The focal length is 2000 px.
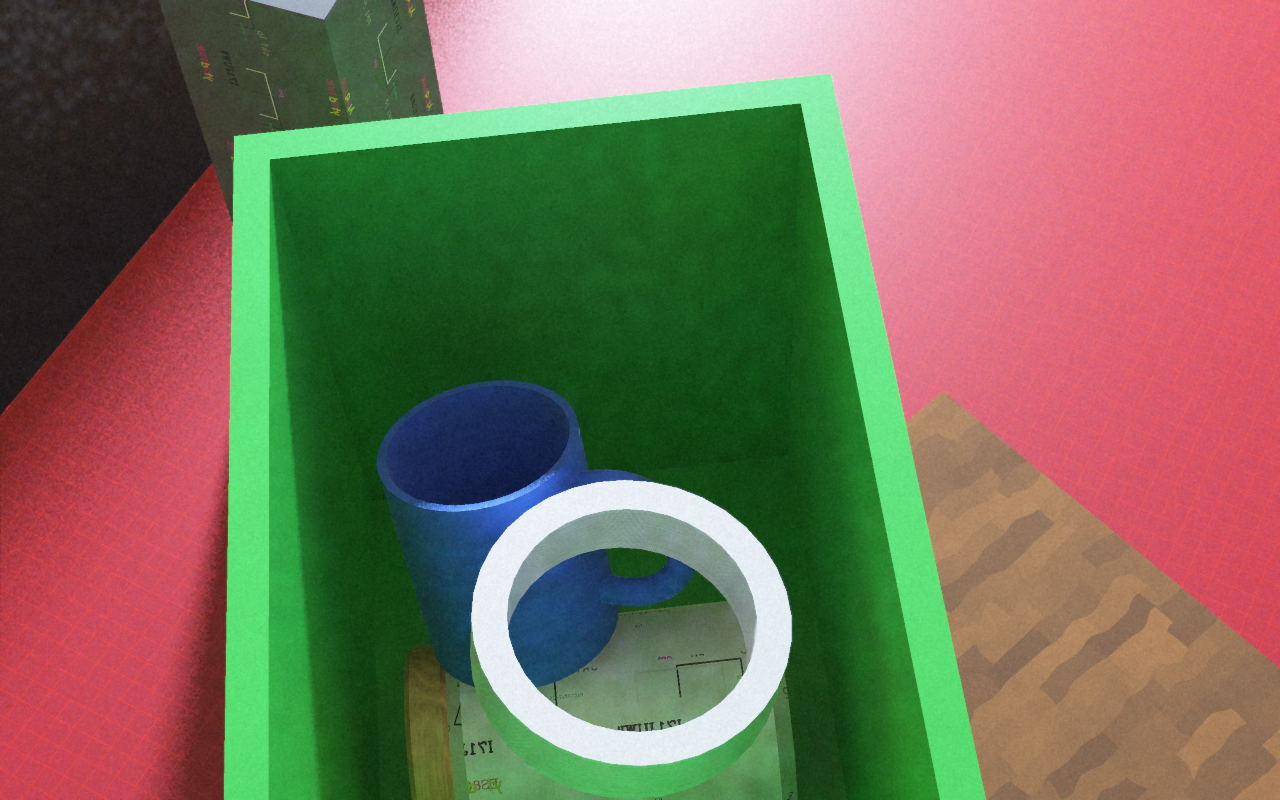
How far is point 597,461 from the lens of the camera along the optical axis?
2.724ft

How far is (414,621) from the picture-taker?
0.805 m

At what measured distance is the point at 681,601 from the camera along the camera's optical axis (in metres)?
0.805

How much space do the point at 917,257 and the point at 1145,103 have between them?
14.5cm

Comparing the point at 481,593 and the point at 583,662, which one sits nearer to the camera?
the point at 481,593

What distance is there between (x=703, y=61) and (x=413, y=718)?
0.412m

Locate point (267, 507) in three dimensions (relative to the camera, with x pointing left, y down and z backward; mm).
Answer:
(109, 31, -582)

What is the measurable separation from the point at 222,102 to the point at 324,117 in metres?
0.047

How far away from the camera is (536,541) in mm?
617

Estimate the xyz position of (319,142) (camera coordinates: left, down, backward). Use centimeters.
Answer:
(10.6, -8.5, -66.1)

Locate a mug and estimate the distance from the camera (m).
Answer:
(454, 541), 0.642 m

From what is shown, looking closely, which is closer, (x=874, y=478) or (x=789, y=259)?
(x=874, y=478)

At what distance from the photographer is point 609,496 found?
0.628m

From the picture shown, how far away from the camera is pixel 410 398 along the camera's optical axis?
2.556 feet

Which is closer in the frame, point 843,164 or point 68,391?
point 843,164

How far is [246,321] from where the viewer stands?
2.037ft

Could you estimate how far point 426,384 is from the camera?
772 mm

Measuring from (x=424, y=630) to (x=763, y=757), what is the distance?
7.03 inches
